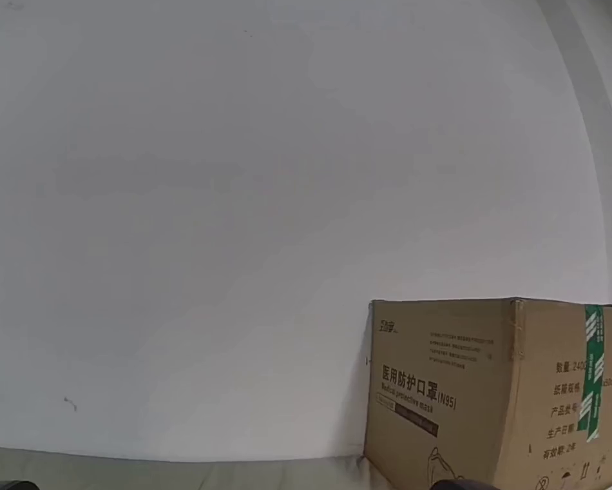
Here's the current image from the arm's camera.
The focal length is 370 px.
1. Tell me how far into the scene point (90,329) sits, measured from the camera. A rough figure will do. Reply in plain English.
Close to 36 in.
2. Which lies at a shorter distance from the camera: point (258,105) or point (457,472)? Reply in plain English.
Point (457,472) is the nearer one.
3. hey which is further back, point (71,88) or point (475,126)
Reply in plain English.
point (475,126)
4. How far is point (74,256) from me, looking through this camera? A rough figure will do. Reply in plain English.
Close to 37 in.
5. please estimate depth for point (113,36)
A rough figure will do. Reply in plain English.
Roughly 43 in from the viewpoint.
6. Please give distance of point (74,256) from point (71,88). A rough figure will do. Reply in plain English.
Estimated: 24 in.
